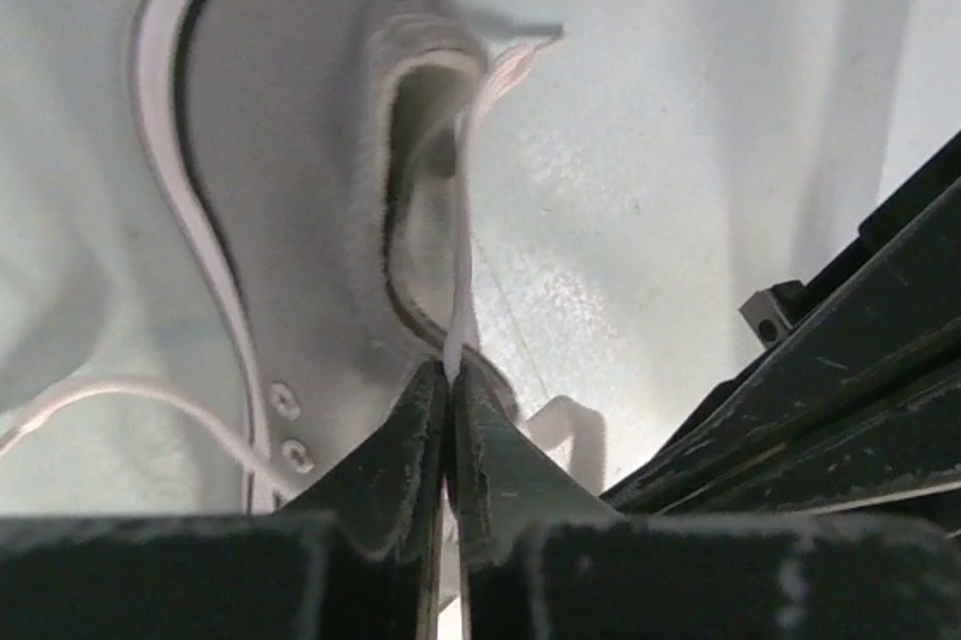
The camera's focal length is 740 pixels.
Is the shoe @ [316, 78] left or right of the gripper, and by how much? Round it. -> I'd say 2 cm left.
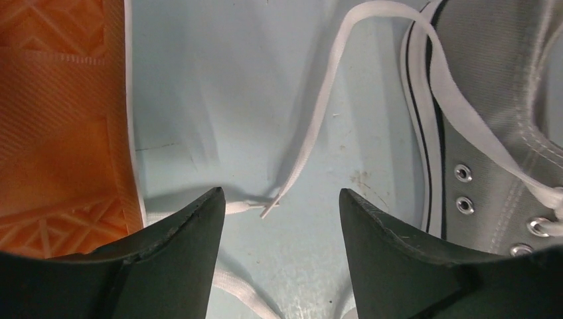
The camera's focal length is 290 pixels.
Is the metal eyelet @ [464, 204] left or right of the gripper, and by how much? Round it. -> I'd say 10 cm right.
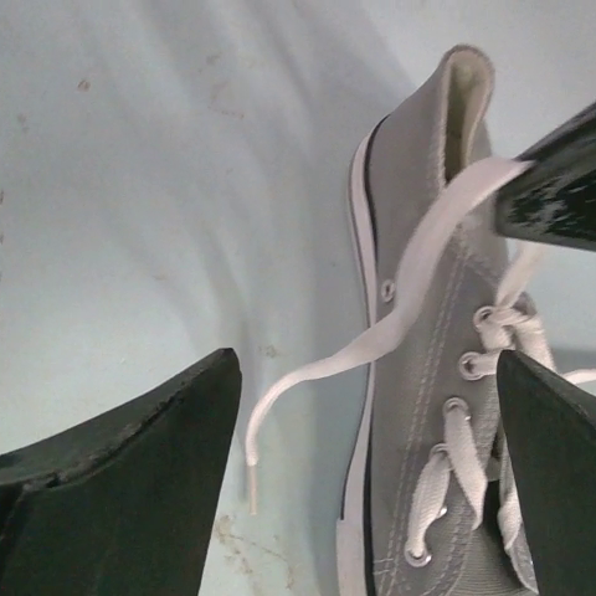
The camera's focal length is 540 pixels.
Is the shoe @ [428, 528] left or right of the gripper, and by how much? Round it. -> I'd say 2 cm right.
